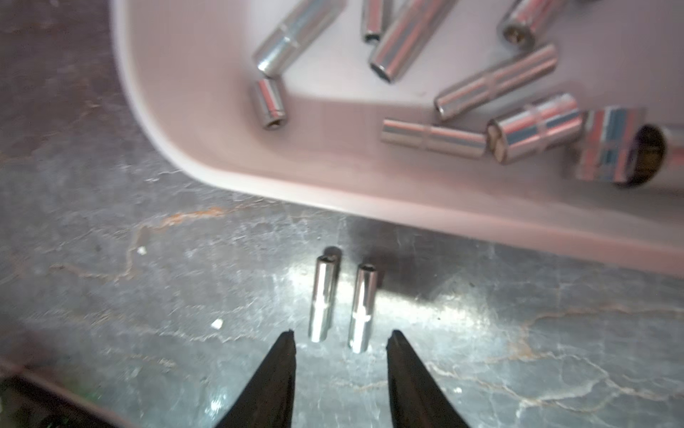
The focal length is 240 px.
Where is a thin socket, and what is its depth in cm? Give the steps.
Location: (433, 138)
Edges: (381, 130), (486, 147)
Span in the image = sqrt((486 - 381)^2 + (147 - 130)^2) = 106 px
Real span ≈ 4.8 cm
Depth = focal length * real span / span in the image = 240 * 4.8 / 106 = 10.9 cm
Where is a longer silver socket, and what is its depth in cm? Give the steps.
Location: (521, 70)
Edges: (491, 68), (503, 94)
Span in the image = sqrt((503 - 491)^2 + (94 - 68)^2) = 29 px
Real span ≈ 1.2 cm
Depth = focal length * real span / span in the image = 240 * 1.2 / 29 = 9.9 cm
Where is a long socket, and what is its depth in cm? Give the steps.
Location: (367, 275)
Edges: (356, 353), (369, 264)
Span in the image = sqrt((369 - 356)^2 + (353 - 264)^2) = 90 px
Real span ≈ 4.9 cm
Depth = focal length * real span / span in the image = 240 * 4.9 / 90 = 13.1 cm
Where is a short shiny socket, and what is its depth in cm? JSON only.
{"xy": [545, 125], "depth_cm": 9.6}
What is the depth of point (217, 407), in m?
0.187
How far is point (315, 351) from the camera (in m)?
0.158
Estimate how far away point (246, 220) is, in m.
0.161
